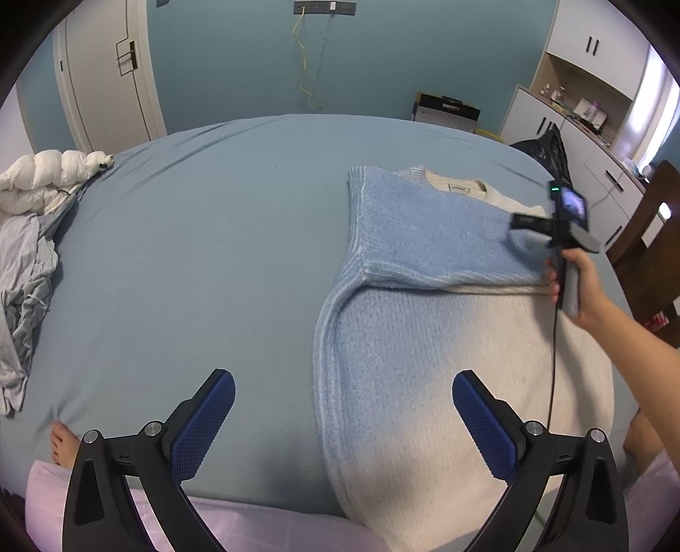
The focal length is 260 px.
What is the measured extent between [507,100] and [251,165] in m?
1.990

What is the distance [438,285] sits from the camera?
37.2 cm

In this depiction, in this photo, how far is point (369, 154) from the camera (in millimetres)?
578

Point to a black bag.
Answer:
(548, 148)

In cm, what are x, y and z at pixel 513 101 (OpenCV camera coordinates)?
(128.3, -143.8, 126.6)

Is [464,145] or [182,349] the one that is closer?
[182,349]

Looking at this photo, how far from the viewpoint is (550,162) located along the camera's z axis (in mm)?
958

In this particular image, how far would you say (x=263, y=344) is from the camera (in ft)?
1.039

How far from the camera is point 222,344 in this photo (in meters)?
0.309

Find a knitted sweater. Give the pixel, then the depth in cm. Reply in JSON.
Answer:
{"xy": [425, 237], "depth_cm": 42.5}

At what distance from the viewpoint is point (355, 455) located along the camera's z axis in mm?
251

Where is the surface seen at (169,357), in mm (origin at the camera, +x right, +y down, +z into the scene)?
(-233, 89, 289)

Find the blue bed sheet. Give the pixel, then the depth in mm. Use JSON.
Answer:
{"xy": [191, 234], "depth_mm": 397}

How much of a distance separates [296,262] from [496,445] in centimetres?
34.9

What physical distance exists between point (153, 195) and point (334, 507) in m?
0.660

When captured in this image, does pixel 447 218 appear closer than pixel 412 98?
Yes

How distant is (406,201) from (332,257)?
0.199m

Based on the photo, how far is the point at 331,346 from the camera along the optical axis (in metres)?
0.316

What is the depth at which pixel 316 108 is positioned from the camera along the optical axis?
1.393m

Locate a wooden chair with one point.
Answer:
(650, 237)

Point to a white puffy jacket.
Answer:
[46,178]
